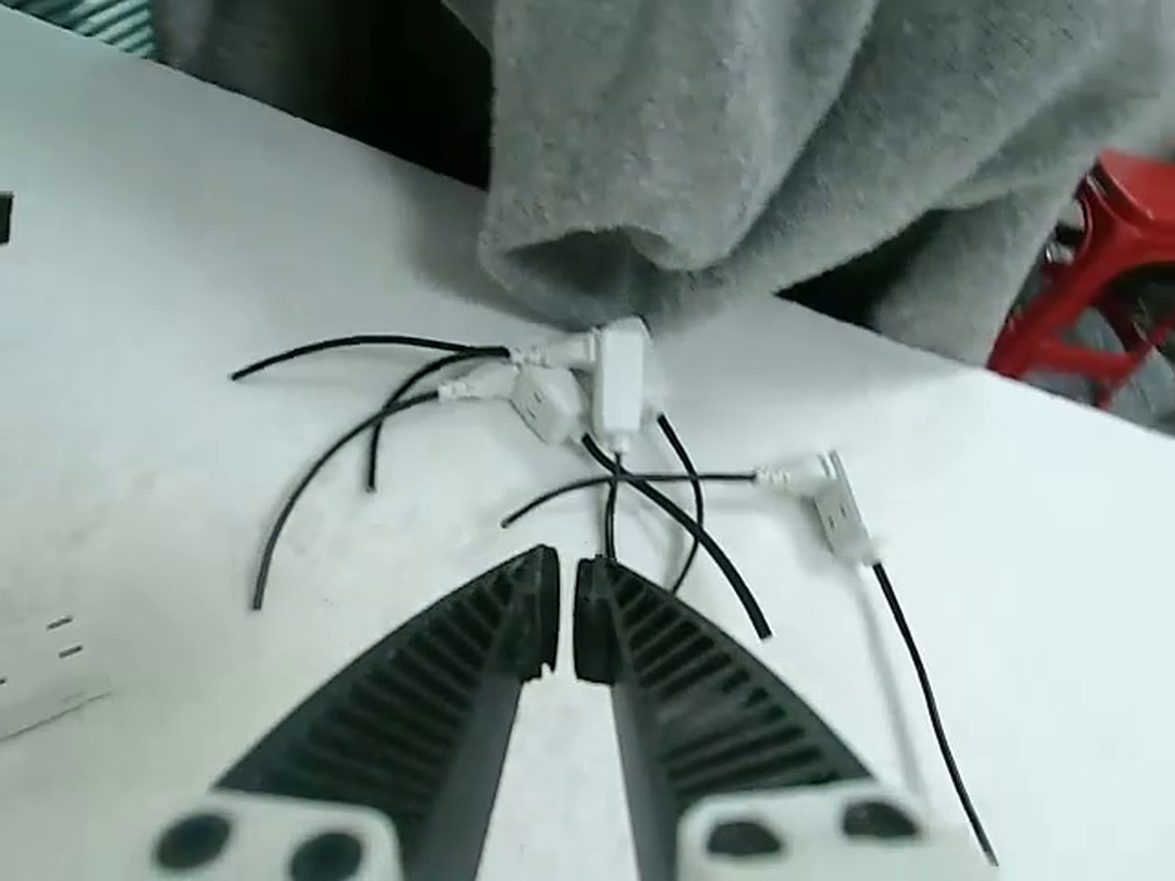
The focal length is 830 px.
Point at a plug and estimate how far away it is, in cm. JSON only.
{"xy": [548, 395], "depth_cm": 38.1}
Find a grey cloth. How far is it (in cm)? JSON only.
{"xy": [700, 155], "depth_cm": 31.3}
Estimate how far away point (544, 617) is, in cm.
12.6
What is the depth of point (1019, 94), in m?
0.298
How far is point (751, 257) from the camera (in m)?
0.388
